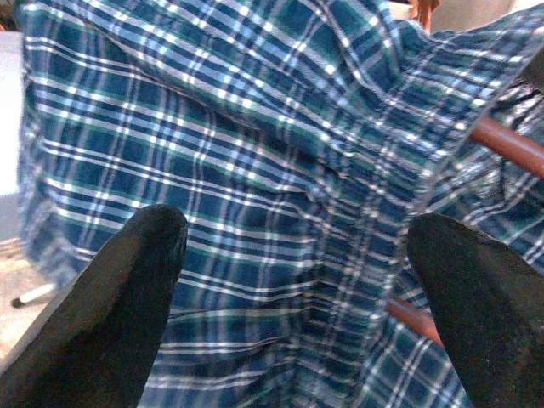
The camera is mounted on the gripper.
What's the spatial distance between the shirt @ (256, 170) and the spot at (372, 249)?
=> 5.6 cm
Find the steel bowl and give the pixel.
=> not in this picture
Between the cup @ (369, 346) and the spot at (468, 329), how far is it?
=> no cup in this image
